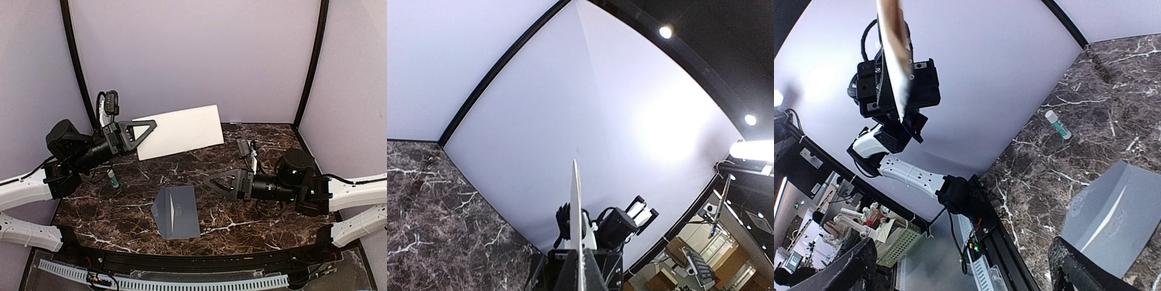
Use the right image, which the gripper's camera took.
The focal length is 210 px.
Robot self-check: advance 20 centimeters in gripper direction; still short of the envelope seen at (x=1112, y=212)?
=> No.
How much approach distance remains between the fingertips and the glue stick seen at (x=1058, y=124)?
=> The glue stick seen at (x=1058, y=124) is 37.9 centimeters ahead.
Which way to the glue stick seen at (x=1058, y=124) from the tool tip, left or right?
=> Pretty sure it's right.
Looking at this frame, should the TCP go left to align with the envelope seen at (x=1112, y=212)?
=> No.
